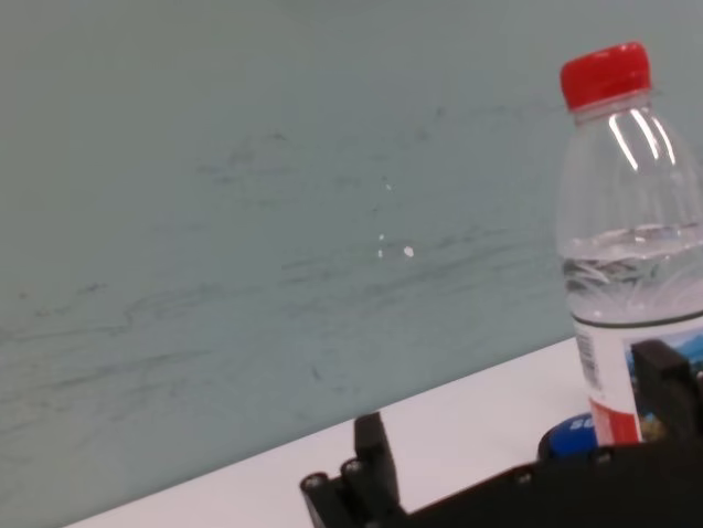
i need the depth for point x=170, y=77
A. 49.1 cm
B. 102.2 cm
A. 49.1 cm

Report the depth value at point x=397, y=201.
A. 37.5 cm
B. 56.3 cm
B. 56.3 cm

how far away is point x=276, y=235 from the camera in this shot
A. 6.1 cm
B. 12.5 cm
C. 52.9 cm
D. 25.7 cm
C. 52.9 cm

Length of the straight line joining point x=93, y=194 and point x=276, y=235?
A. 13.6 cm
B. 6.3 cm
A. 13.6 cm

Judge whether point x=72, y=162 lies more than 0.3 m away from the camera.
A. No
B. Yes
B. Yes

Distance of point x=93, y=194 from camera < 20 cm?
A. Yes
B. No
B. No

